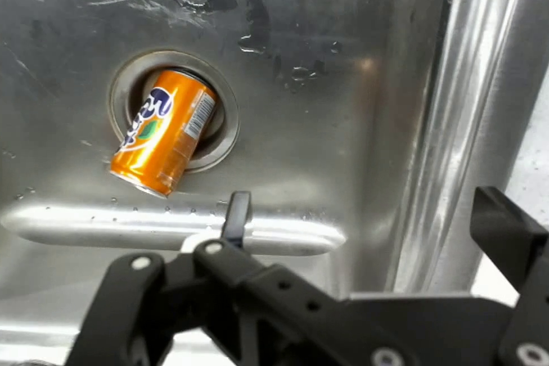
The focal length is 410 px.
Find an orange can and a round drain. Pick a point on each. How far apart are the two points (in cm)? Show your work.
Orange can: pixel (152, 156), depth ≈ 32.2 cm
Round drain: pixel (137, 75), depth ≈ 33.5 cm
Gap in the image plane ≈ 6.8 cm
Depth gap = 33.5 - 32.2 = 1.3 cm
Distance = √(gap in the image plane² + depth gap²) = √(6.8² + 1.3²) = 6.9 cm
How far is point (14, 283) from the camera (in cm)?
34.7
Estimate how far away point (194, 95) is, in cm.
32.8
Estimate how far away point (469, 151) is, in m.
0.22
